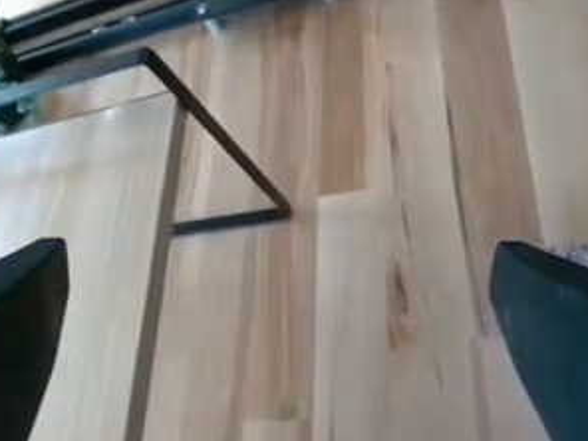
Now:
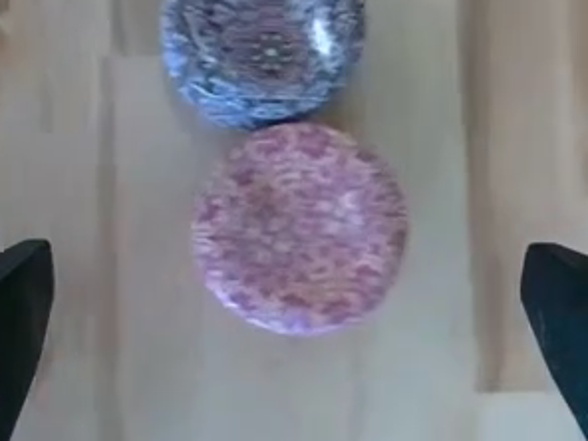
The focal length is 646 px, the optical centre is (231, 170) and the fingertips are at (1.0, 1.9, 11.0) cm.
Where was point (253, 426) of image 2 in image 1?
out of view
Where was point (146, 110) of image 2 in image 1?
[501, 369]
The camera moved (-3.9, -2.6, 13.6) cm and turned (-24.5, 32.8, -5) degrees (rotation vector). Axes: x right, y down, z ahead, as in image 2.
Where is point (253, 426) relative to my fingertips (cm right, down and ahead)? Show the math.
Match in image 1: out of view, so can't triangulate
Depth by eye ≈ 21.8 cm
Right of the camera = (x - centre x) · depth / focal length = (253 - 231) · 21.8 / 646 = 0.7 cm
Down from the camera = (y - centre y) · depth / focal length = (426 - 170) · 21.8 / 646 = 8.6 cm
Offset = (right, down, depth) - fingertips = (0.7, 8.6, 21.8) - (1.0, 1.9, 11.0) = (-0.3, 6.7, 10.8) cm
If I closed now, would that point be between the fingertips? no
